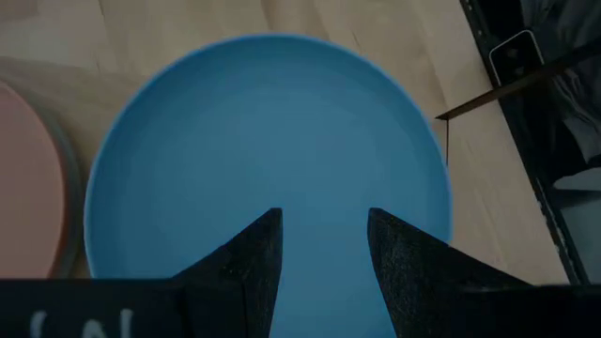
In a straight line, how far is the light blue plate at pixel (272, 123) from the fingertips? around 11.2 cm
